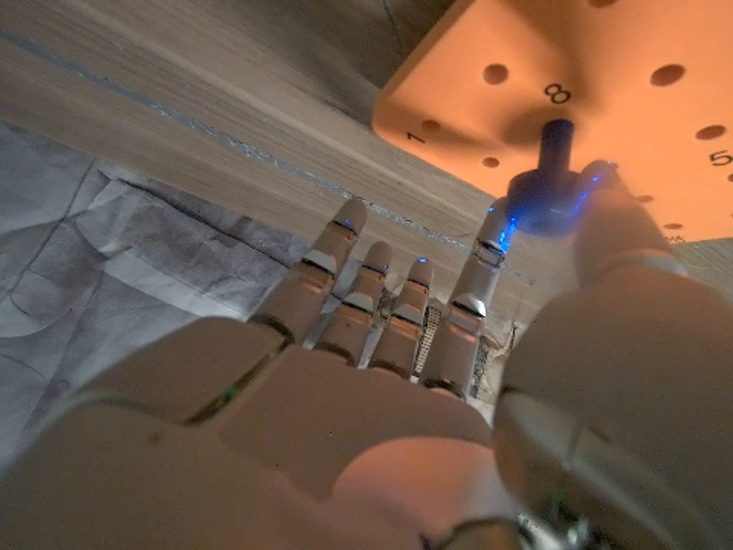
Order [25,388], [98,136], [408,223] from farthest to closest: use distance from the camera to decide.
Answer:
[25,388] → [98,136] → [408,223]

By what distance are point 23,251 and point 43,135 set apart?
0.128 m

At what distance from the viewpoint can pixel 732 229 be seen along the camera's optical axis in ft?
0.550

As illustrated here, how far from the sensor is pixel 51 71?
28.8 centimetres

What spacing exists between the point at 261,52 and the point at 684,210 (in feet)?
0.779

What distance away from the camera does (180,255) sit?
51.7 cm

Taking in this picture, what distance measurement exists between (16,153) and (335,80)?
0.482 m

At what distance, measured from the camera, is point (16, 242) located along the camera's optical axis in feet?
1.526

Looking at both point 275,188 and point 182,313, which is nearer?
point 275,188

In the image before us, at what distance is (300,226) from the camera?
1.649 ft

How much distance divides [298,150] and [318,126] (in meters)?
0.049

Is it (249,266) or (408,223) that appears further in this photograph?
(249,266)

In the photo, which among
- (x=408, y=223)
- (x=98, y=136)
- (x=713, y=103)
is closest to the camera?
(x=713, y=103)

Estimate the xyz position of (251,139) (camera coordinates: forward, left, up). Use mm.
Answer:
(288, 89, 98)

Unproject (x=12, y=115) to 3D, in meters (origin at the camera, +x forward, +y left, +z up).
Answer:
(0.424, 0.371, 0.156)

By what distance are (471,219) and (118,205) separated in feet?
1.517

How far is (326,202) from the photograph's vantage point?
1.232 feet

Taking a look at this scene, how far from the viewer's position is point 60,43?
247mm

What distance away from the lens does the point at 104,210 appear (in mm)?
493

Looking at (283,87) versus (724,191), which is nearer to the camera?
(724,191)

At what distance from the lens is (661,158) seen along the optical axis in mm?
138

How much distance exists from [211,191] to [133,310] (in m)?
0.179

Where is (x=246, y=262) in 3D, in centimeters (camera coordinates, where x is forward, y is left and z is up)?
(54.8, 17.7, 1.7)
